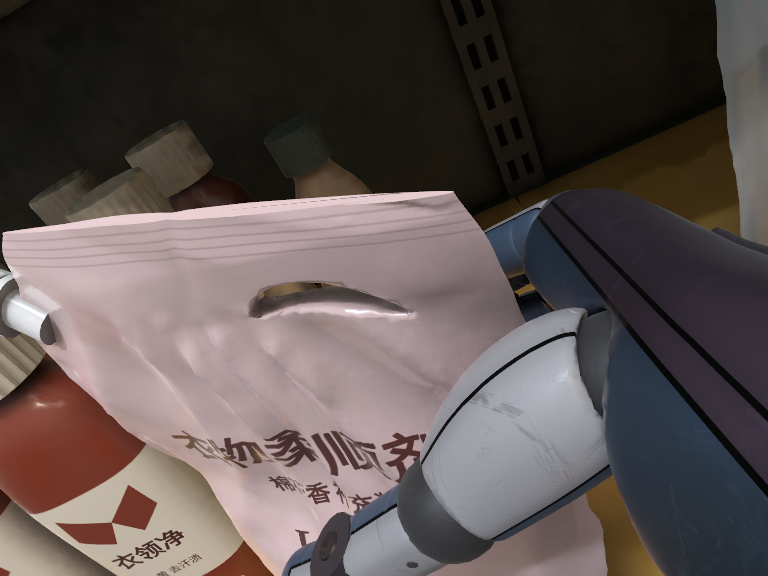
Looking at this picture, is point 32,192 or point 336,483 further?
point 32,192

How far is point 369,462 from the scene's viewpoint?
6.06 inches

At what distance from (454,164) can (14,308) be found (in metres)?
0.455

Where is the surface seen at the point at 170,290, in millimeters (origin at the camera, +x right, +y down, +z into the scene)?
(-50, 1, 124)

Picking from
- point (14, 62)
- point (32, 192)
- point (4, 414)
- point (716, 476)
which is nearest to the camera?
point (716, 476)

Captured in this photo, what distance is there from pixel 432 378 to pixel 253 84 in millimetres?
451

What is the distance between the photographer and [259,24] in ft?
1.535

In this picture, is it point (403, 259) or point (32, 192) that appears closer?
point (403, 259)

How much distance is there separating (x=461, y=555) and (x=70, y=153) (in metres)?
0.562

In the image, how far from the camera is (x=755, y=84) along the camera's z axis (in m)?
0.281

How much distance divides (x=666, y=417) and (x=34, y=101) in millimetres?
587

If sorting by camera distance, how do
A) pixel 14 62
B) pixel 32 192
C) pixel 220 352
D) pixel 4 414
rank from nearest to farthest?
1. pixel 220 352
2. pixel 4 414
3. pixel 14 62
4. pixel 32 192

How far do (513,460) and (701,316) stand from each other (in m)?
0.032

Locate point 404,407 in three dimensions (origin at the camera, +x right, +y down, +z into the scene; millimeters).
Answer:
(5, 31, 137)

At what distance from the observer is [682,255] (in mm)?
71

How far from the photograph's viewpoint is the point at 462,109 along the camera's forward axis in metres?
0.522

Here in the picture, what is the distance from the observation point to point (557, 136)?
1.787 feet

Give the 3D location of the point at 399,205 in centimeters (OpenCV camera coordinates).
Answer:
(0.3, -1.4, 8.9)

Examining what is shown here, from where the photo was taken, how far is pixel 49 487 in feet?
0.768

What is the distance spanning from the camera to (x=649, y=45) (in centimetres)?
50.3

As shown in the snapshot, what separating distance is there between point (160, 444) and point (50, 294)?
77 millimetres

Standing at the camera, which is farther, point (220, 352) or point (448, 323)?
point (220, 352)

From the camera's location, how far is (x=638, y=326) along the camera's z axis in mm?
66
